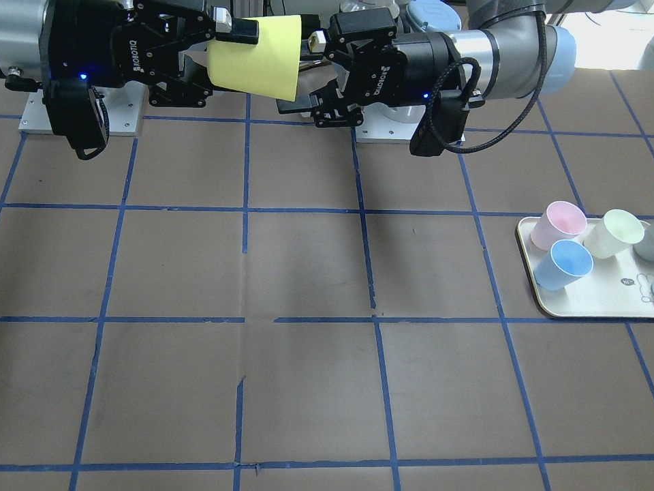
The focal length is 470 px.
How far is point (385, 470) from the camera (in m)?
0.740
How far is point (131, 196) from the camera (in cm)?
97.7
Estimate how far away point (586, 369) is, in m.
0.835
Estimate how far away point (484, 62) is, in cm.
49.5
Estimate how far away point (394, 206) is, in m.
0.990
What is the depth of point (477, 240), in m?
0.955
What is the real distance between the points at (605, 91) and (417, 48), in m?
1.016
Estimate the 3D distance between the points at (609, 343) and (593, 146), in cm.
48.9
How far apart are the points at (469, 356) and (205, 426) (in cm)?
46.8
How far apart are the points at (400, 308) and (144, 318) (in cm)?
46.2
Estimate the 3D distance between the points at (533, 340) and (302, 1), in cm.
210.6
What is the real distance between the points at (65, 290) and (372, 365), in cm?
56.8
